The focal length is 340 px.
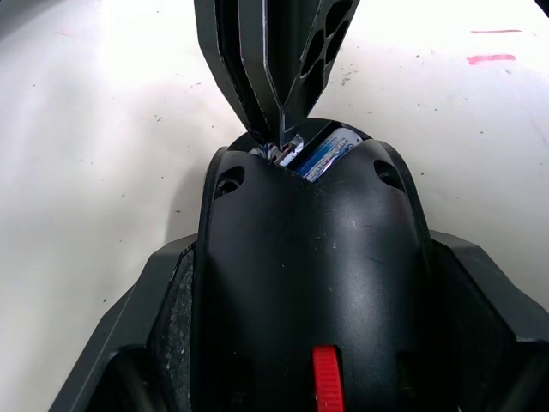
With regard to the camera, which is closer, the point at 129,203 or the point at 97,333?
the point at 97,333

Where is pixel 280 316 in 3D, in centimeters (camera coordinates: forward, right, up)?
(7.0, 0.1, -2.3)

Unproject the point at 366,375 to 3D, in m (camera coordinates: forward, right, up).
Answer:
(0.065, 0.018, -0.033)

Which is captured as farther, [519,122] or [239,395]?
[519,122]

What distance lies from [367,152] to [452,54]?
105 millimetres

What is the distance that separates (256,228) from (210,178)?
0.022m

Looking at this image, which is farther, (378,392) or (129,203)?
(129,203)

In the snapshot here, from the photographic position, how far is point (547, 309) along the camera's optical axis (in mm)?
97

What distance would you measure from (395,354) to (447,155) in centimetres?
8.8

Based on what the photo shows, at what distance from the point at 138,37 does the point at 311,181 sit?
14.8cm

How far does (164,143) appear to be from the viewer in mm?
138

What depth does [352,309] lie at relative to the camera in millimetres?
71

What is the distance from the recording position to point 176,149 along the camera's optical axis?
0.445ft

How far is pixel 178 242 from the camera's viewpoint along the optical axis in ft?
0.273

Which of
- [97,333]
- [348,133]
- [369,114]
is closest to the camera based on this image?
[97,333]

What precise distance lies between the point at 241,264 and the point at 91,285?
0.061m

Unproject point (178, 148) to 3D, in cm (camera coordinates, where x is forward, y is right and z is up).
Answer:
(13.6, -3.8, 2.3)

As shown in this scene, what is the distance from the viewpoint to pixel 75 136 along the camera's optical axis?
14.4cm

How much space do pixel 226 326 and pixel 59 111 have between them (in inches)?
5.49

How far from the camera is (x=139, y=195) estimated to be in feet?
0.412

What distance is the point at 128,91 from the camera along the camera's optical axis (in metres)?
0.156

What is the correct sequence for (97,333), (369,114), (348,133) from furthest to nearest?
1. (369,114)
2. (348,133)
3. (97,333)

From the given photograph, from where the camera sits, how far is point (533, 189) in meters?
0.117
